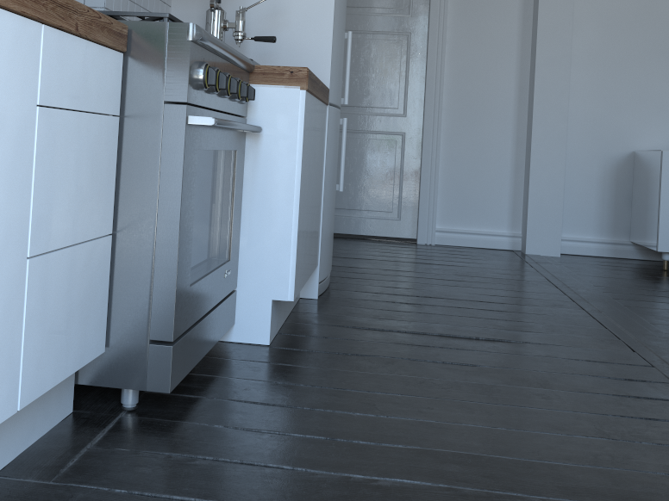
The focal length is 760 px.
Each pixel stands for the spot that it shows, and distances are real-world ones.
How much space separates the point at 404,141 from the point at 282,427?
3848 mm

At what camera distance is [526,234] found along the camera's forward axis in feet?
16.9

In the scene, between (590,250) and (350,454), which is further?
(590,250)

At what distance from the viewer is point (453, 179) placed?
17.5 ft

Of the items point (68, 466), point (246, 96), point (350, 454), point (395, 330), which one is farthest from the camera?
point (395, 330)

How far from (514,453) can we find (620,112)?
13.3 ft

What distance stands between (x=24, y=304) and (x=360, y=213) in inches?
167

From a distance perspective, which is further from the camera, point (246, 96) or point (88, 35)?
point (246, 96)

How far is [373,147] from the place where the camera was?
5.40 meters

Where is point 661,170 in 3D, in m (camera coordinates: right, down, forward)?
(1.98, -0.49, 4.68)

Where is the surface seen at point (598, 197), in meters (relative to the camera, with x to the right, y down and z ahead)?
(1.80, -0.37, 5.28)

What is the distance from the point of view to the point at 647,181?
495 centimetres

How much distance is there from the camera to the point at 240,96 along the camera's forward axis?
213 cm

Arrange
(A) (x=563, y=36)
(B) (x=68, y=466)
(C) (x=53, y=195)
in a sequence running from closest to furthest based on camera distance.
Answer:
(C) (x=53, y=195), (B) (x=68, y=466), (A) (x=563, y=36)

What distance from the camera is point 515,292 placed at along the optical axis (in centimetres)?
370

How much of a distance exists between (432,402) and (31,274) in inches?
42.8

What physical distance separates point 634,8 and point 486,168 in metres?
1.48

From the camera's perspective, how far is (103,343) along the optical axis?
1.72m

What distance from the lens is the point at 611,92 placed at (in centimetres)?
518

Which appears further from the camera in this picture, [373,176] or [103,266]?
[373,176]

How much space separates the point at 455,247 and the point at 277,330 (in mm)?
2912

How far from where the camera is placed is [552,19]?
16.2ft

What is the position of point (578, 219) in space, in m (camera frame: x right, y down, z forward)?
(1.66, -0.22, 5.30)
